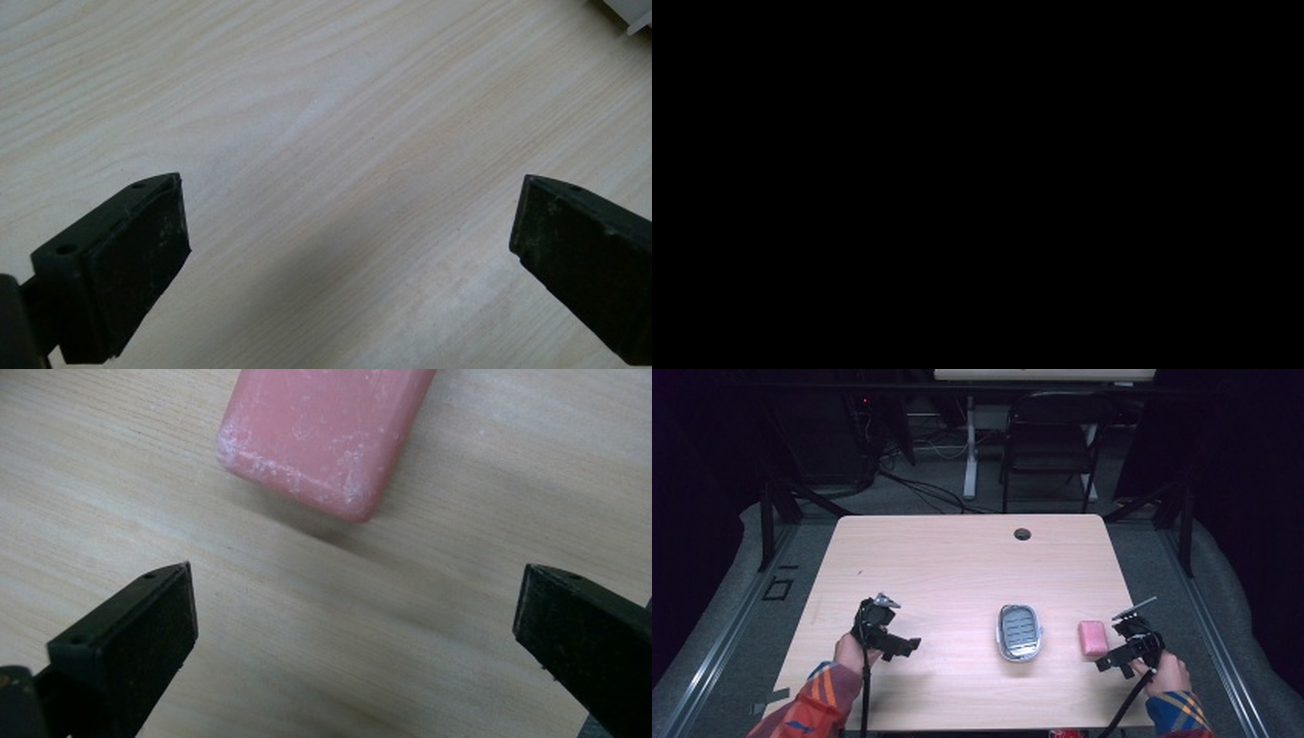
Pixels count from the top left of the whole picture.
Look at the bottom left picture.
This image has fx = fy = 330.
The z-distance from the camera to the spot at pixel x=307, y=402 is 4 in.
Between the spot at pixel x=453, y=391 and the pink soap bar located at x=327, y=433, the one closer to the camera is the pink soap bar located at x=327, y=433.
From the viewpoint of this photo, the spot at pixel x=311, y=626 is 5 in away.
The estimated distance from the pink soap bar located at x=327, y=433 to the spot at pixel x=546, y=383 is 3 in.
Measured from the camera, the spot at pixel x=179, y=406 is 5 in away.
